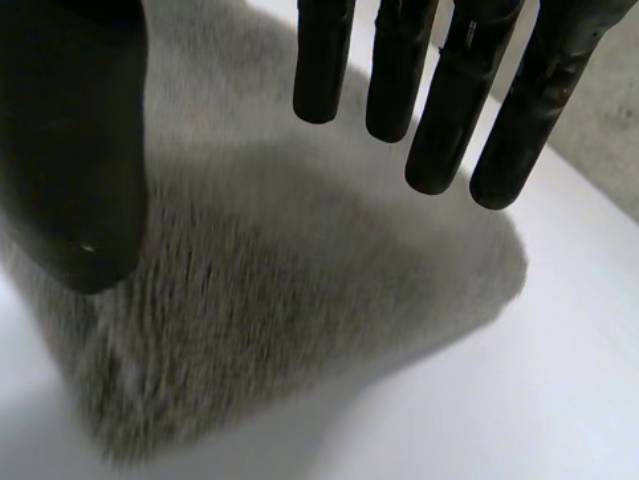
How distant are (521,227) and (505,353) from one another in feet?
0.52

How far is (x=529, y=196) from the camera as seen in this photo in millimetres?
470

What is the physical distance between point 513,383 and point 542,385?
0.02 metres

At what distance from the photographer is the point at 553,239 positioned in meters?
0.43

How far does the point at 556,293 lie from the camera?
0.37 meters

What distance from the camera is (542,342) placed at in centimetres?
31.3

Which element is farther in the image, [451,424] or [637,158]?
[637,158]

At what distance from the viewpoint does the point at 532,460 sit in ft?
0.79

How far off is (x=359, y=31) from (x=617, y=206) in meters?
0.34

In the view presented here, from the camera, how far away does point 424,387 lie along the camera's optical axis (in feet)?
0.80

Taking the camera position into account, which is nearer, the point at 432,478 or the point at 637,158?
the point at 432,478

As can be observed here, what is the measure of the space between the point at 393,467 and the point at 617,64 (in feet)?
1.73

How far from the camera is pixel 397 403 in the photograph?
229 millimetres

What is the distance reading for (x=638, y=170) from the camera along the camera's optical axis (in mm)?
559

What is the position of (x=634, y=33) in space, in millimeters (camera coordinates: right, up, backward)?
(324, 212, -536)

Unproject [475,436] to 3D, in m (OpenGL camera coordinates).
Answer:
(0.071, -0.090, -0.236)

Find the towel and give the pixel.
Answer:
(271, 292)

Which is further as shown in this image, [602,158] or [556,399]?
[602,158]
